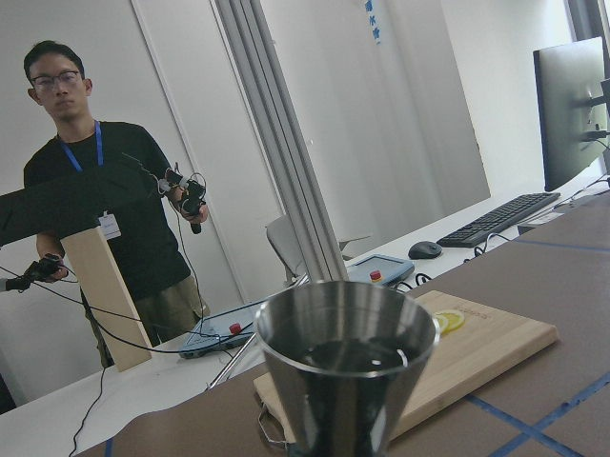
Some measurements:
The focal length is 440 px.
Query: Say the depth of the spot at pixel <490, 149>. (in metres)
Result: Depth: 2.434 m.
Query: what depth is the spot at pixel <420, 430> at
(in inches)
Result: Estimated at 17.6 in.
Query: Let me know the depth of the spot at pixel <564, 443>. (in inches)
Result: Its depth is about 14.8 in.
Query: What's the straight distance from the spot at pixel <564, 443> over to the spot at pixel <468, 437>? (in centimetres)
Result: About 8.1 cm, straight-line.
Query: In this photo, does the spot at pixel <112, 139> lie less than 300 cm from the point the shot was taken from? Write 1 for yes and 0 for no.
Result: 1
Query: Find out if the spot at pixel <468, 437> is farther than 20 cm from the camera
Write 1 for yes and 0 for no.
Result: 1
